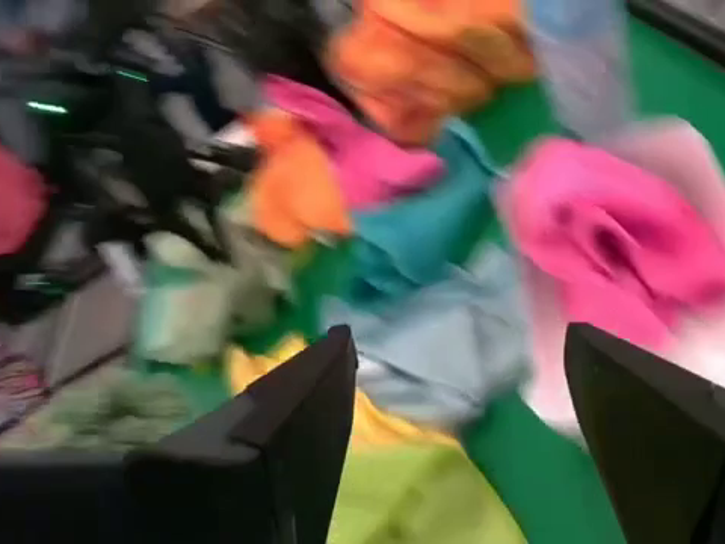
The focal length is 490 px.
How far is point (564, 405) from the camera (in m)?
0.269
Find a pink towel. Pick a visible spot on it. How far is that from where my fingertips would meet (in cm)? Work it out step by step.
Where the fingertips would meet: at (458, 352), depth ~ 10.9 cm
Pink towel: at (612, 233), depth ~ 30.6 cm
Ahead = object depth - fingertip depth = 30.6 - 10.9 = 19.7 cm
Right of the fingertips ~ 11.6 cm
Down from the fingertips ~ -4.1 cm
Total distance = sqrt(ahead**2 + right**2 + down**2) = sqrt(19.7**2 + 11.6**2 + (-4.1)**2) = 23.2 cm
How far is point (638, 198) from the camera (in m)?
0.306
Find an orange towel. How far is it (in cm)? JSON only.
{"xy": [296, 201], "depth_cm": 57.0}
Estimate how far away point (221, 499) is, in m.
0.047
